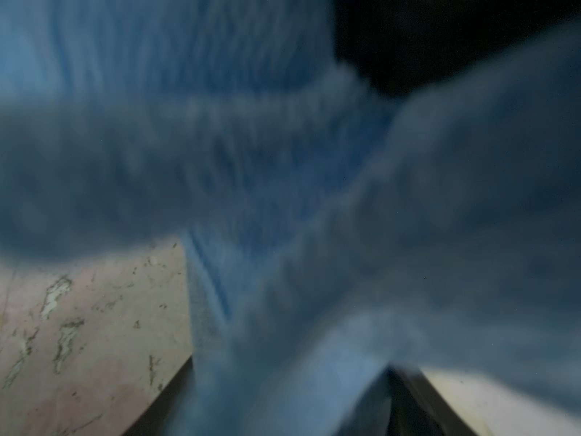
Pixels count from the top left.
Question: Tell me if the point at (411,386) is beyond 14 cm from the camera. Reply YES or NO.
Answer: NO

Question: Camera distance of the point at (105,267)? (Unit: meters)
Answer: 0.110 m

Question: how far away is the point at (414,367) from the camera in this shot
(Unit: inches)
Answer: 3.4 in

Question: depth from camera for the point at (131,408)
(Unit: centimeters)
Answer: 10.3 cm

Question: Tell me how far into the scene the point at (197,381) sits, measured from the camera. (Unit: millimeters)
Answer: 73 mm

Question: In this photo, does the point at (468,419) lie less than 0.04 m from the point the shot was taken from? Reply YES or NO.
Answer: NO

